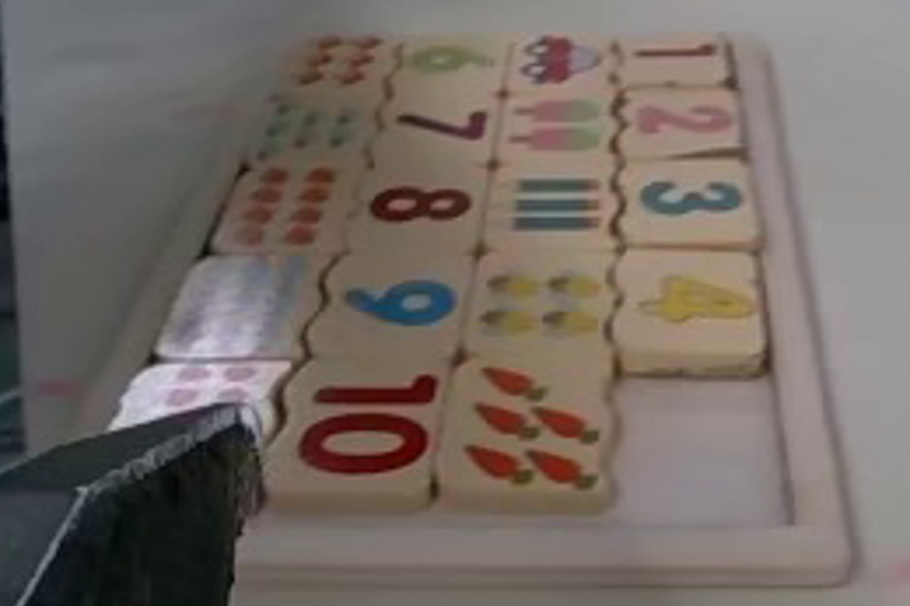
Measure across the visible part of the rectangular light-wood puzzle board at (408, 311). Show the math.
Real size ≈ 13.4 cm
Edge pixels: (134, 311), (813, 311)
Apparent size = 813 − 134 = 679 px
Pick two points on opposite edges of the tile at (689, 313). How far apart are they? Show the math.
Real size ≈ 2.7 cm
Edge pixels: (621, 311), (765, 317)
Apparent size = √((765 − 621)² + (317 − 311)²) = 144 px
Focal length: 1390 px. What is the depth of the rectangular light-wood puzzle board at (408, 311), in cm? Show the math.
Distance = focal length × real size ÷ apparent size = 1390 × 13.4 ÷ 679 = 27.4 cm
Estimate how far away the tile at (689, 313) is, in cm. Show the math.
Distance = focal length × real size ÷ apparent size = 1390 × 2.7 ÷ 144 = 26.1 cm
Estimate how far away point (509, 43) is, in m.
0.378
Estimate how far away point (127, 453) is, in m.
0.086
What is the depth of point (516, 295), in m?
0.275
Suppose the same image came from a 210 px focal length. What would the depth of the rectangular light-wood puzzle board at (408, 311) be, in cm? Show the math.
Distance = focal length × real size ÷ apparent size = 210 × 13.4 ÷ 679 = 4.1 cm
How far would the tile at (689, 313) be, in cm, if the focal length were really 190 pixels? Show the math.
Distance = focal length × real size ÷ apparent size = 190 × 2.7 ÷ 144 = 3.6 cm
